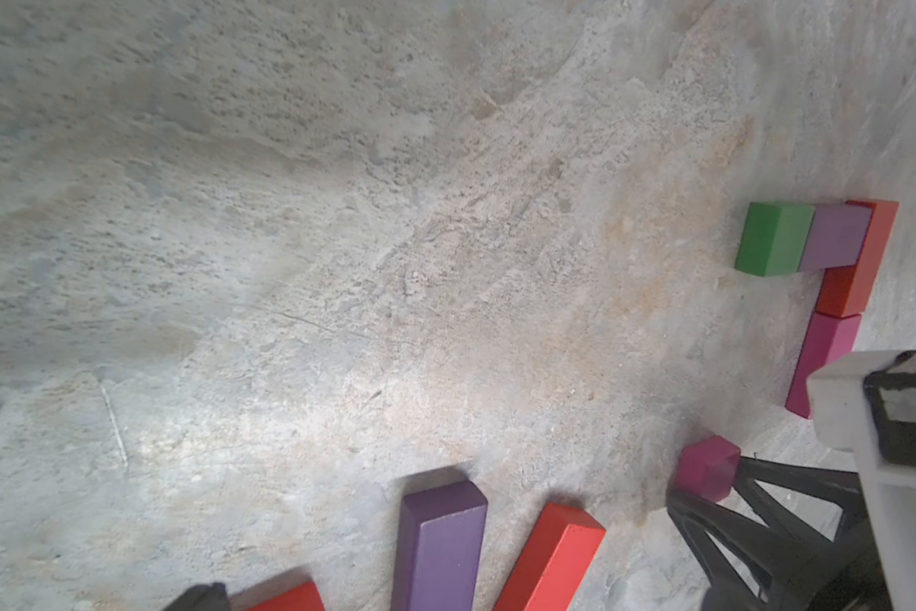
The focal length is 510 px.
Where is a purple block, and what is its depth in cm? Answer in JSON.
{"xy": [440, 522], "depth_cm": 17.4}
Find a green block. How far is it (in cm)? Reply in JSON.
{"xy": [773, 237], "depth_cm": 22.5}
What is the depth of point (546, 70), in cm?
15.8
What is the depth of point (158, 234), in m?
0.119
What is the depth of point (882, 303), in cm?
34.1
